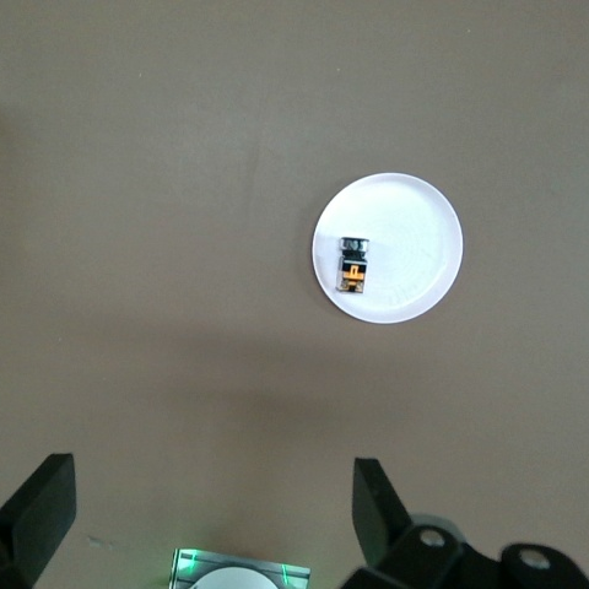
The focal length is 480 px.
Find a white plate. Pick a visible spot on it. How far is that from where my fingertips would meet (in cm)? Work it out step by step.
Where the fingertips would meet: pixel (218, 469), depth ≈ 16.4 cm
White plate: pixel (398, 211), depth ≈ 59.2 cm
Ahead = object depth - fingertip depth = 59.2 - 16.4 = 42.8 cm
Right of the fingertips ≈ 19.6 cm
Down from the fingertips ≈ -16.6 cm
Distance = sqrt(ahead^2 + right^2 + down^2) = sqrt(42.8^2 + 19.6^2 + (-16.6)^2) = 49.9 cm
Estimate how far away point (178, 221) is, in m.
0.604
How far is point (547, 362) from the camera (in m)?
0.621
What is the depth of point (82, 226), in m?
0.607
